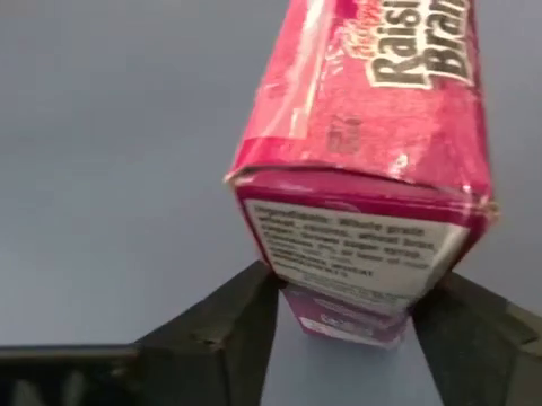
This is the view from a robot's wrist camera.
Q: Which has the larger distance to the camera, the spot at pixel 377,35 or the spot at pixel 27,169? Answer in a sentence.
A: Between the spot at pixel 377,35 and the spot at pixel 27,169, the one lying at greater depth is the spot at pixel 27,169.
Q: What's the z-distance of the spot at pixel 235,291 from the camera? Answer in a sentence.
A: In camera coordinates, the spot at pixel 235,291 has a depth of 81 mm.
Q: How far apart, point to point, are the spot at pixel 533,53 and the spot at pixel 27,169? Answer in a sentence.
A: The actual distance between the spot at pixel 533,53 and the spot at pixel 27,169 is close to 328 mm.
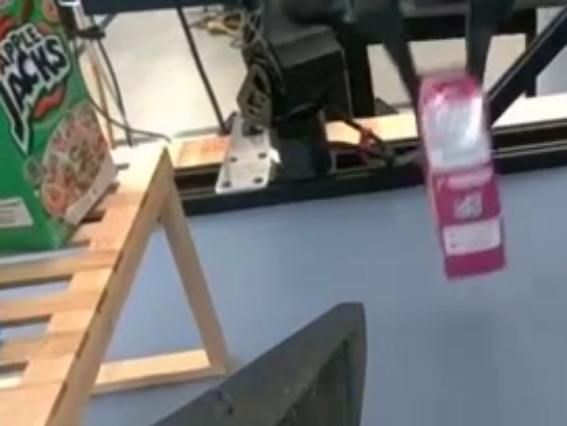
Q: Which has the larger distance to the camera, the spot at pixel 387,296 or the spot at pixel 75,142? Answer in a sentence.
A: Between the spot at pixel 387,296 and the spot at pixel 75,142, the one lying at greater depth is the spot at pixel 387,296.
Q: What's the z-distance of the spot at pixel 358,175 from the camera? Answer in a sentence.
A: In camera coordinates, the spot at pixel 358,175 has a depth of 652 mm.
Q: How far apart, point to point, are the spot at pixel 387,296 and the spot at pixel 358,175? Answer in a sentence.
A: The actual distance between the spot at pixel 387,296 and the spot at pixel 358,175 is close to 169 mm.
